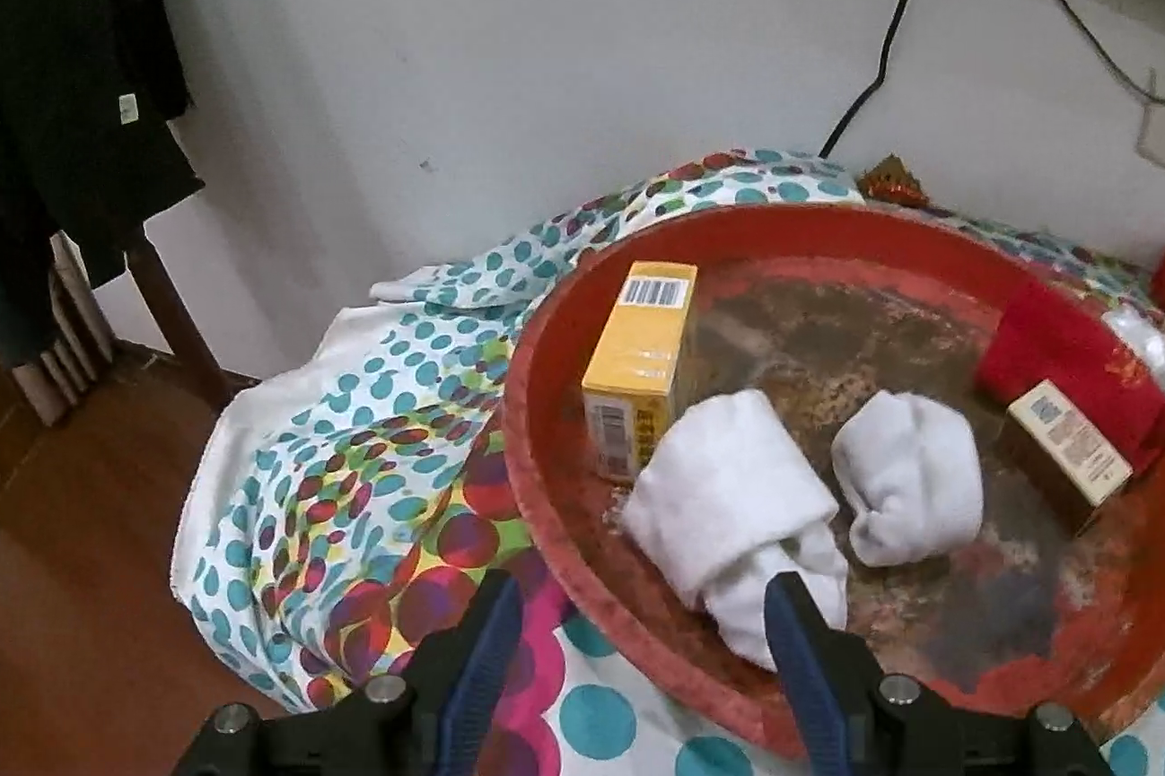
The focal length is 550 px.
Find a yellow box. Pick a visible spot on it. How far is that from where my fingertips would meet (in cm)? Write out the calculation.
Where the fingertips would meet: at (639, 576), depth ≈ 13.1 cm
Yellow box: at (628, 387), depth ≈ 18.2 cm
Ahead = object depth - fingertip depth = 18.2 - 13.1 = 5.1 cm
Right of the fingertips ≈ -0.4 cm
Down from the fingertips ≈ -5.0 cm
Straight-line distance = √(ahead² + right² + down²) = √(5.1² + (-0.4)² + (-5.0)²) = 7.2 cm
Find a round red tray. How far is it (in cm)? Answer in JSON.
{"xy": [818, 306], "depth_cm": 30.0}
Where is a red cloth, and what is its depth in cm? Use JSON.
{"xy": [1046, 338], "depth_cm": 21.4}
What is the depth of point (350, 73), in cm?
49.2
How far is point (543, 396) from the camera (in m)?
0.219
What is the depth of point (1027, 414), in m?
0.195
